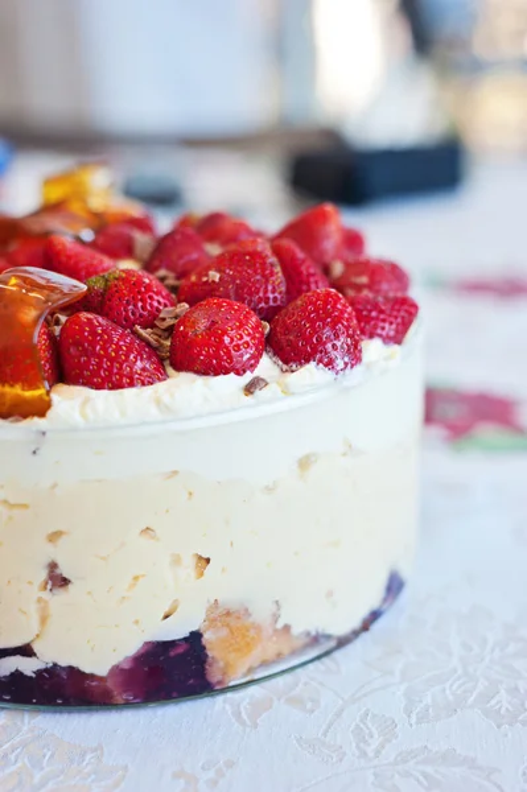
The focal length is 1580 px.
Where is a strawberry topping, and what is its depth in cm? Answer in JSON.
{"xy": [106, 355], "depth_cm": 52.4}
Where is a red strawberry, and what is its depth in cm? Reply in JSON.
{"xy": [239, 279], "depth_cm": 57.5}
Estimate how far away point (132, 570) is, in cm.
53.4
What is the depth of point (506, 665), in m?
0.578
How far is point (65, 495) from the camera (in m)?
0.520
